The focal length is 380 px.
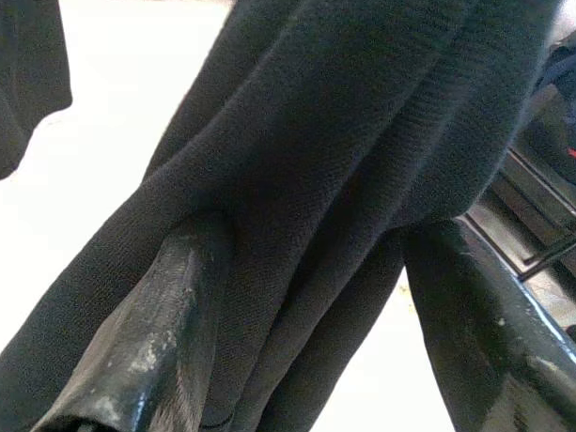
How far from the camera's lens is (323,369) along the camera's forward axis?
0.121 meters

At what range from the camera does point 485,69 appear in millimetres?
67

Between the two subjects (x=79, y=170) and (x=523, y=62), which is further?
(x=79, y=170)

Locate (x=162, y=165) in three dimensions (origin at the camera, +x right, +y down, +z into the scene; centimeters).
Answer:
(-3.1, -1.2, 9.2)

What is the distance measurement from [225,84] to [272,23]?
17 millimetres

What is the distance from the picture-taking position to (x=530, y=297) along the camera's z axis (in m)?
0.062

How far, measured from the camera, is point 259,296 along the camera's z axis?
9.6 cm

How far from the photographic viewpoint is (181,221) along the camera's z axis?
0.089 metres

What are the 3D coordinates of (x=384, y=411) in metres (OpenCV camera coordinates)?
(0.165, 0.335, 0.625)

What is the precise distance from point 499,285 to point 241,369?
0.075m

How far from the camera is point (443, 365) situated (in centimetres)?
7.2

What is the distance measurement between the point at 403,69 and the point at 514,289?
0.138 ft

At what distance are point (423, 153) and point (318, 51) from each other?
2.8cm

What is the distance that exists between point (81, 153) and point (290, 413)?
0.845 meters

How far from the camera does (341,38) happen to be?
6.4 cm

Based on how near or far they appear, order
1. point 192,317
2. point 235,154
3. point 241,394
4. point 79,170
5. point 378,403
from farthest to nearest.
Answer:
point 79,170 > point 378,403 > point 241,394 > point 235,154 > point 192,317

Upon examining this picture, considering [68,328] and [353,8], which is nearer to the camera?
[353,8]

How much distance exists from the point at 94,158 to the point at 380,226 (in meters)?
0.874

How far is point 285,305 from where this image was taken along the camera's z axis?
0.340 ft

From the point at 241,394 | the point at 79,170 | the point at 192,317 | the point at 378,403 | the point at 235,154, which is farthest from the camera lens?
the point at 79,170

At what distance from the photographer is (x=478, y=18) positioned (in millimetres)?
62

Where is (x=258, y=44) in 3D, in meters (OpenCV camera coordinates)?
(-0.006, -0.036, 0.078)
